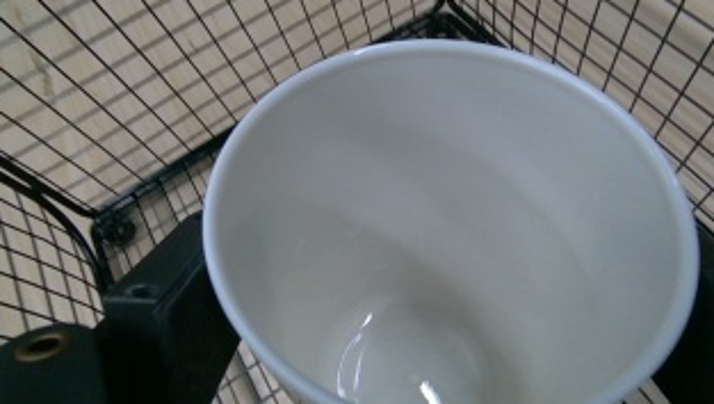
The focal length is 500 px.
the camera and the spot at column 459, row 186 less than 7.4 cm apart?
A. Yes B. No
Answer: B. No
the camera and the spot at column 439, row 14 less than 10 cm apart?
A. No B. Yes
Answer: A. No
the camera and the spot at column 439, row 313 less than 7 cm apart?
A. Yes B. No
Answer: B. No
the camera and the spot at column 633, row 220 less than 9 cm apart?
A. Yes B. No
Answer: A. Yes
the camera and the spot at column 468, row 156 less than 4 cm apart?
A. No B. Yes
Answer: A. No
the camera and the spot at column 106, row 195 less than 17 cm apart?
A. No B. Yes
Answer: A. No
